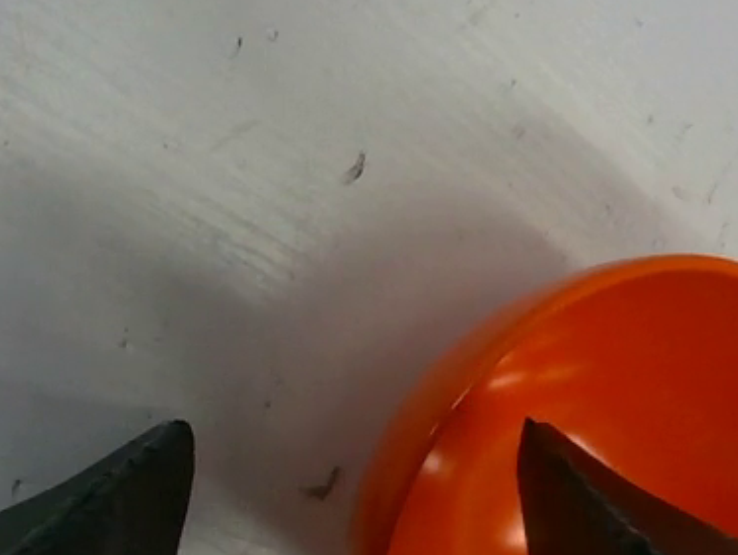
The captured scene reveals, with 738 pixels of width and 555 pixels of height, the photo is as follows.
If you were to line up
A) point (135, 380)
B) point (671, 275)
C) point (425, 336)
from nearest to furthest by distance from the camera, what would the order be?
point (671, 275)
point (135, 380)
point (425, 336)

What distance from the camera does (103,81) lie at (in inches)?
5.59

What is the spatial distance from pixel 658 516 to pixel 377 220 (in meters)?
0.087

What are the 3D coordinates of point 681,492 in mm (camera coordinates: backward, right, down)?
(-160, 67, 46)

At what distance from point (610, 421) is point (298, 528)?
0.231 ft

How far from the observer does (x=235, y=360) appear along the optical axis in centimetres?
15.3

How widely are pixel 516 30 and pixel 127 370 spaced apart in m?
0.108

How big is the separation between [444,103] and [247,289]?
57mm

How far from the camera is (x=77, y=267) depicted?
0.142m

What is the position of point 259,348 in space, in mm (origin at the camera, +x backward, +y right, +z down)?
(-155, -22, 14)

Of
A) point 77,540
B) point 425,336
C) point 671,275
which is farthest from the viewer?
point 425,336

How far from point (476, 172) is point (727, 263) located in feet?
0.200

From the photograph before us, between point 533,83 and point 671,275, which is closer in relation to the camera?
point 671,275

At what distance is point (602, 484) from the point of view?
0.107 meters

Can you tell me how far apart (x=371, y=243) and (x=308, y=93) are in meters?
0.032

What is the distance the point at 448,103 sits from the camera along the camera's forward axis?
0.166m

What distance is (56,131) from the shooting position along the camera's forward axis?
0.458 feet

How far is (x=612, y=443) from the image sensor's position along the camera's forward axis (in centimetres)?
16.3

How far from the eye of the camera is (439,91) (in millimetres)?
166

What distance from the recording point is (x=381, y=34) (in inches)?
6.31

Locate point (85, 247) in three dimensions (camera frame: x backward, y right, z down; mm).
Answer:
(-142, -52, -5)

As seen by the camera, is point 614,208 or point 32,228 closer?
point 32,228

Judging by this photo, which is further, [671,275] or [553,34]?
[553,34]
